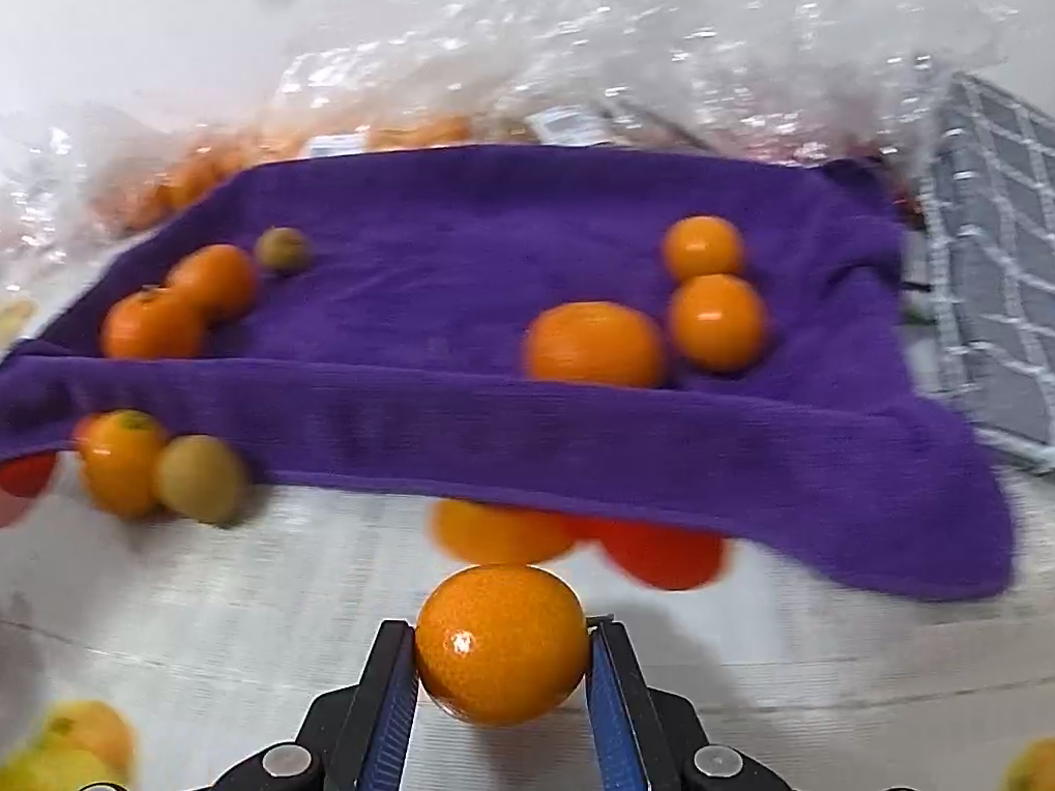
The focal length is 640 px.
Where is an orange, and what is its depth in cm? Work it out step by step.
Position in the image: (498, 635)
Opposite edges: (415, 650), (588, 641)
Apparent size = √((588 - 415)² + (650 - 641)²) = 173 px
True size ≈ 3.1 cm
Distance from the camera = focal length · true size / apparent size = 640 · 3.1 / 173 = 11.5 cm
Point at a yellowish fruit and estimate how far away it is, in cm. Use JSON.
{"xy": [199, 476], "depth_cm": 17.2}
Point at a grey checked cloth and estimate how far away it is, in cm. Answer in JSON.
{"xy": [1038, 397], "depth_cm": 15.8}
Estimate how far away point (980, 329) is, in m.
0.19
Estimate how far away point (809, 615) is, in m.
0.14
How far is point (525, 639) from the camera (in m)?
0.11
